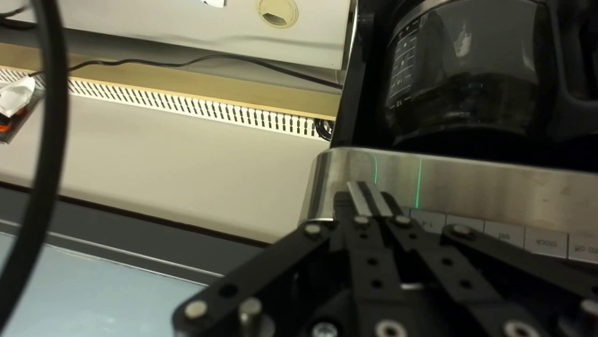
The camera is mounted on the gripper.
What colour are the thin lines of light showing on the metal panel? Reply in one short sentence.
The thin lines of light are green.
How much distance separates the camera from the spot at (x=316, y=261)? Tell me briefly.
Depth: 116 mm.
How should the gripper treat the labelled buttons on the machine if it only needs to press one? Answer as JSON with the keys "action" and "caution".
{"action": "press the chosen button gently with a closed fingertip", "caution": "avoid touching the neighbouring buttons"}
Check if the spot at (x=209, y=148) is closer to camera than the labelled buttons seen at (x=504, y=231).
No
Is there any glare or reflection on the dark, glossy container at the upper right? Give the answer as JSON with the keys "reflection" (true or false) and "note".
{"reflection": true, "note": "its shiny dark surface shows some reflected light"}
Let me check the distance from the spot at (x=26, y=65) to the labelled buttons seen at (x=504, y=231). Answer in a sentence.
That's roughly 806 mm.
